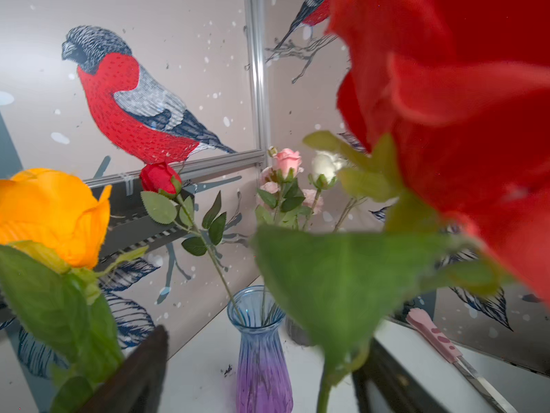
Query: Packing a shelf left to right in the order shown in the photo, does the blue vase go in before or after the red rose @ [156, 174]?
Result: after
Query: For a person standing opposite the camera and facing it, which side of the blue vase is the red rose @ [156, 174] on from their point of view, left or right?
Result: right
